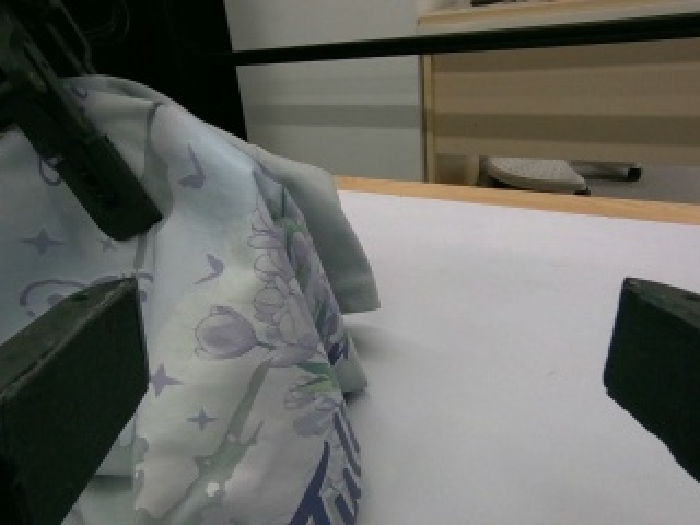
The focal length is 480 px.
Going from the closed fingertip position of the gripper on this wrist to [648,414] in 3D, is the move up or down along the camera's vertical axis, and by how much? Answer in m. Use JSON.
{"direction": "down", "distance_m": 0.020}

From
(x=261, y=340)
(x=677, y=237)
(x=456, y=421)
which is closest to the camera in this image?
(x=261, y=340)

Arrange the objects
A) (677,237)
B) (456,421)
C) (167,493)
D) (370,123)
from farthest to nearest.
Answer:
(370,123), (677,237), (456,421), (167,493)

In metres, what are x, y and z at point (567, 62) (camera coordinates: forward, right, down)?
(1.315, 0.593, -0.547)

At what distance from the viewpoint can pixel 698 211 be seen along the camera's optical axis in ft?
1.503

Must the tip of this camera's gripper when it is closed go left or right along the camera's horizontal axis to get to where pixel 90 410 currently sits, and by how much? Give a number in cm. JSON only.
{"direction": "left", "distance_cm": 4.4}

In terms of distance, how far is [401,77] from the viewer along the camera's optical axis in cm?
153.2

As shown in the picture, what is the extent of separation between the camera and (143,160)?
194 mm

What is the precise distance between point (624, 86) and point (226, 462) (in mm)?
1450

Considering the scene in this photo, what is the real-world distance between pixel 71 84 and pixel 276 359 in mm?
141

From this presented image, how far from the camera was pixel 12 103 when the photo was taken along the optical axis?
6.66 inches

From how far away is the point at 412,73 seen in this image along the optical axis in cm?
151.2

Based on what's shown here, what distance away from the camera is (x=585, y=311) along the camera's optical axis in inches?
12.21

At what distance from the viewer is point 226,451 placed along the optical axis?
0.155 meters

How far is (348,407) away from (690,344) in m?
0.200

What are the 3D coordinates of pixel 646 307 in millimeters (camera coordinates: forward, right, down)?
(84, 51, 8)

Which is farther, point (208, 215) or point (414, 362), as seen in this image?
point (414, 362)

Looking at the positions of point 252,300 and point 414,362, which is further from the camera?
point 414,362

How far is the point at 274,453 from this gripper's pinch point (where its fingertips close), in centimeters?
8.2

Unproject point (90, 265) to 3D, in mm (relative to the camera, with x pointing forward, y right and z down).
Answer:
(196, -110, 1)

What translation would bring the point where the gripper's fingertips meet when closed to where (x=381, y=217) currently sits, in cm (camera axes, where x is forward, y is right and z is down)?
(36.1, 2.6, -5.1)

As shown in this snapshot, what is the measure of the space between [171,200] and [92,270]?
4.5 cm

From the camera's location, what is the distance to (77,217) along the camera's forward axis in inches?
7.69

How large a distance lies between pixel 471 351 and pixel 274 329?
153mm

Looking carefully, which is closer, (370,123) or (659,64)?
(659,64)

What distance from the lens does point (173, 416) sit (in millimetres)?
152

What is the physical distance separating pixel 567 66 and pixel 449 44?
40.9 cm
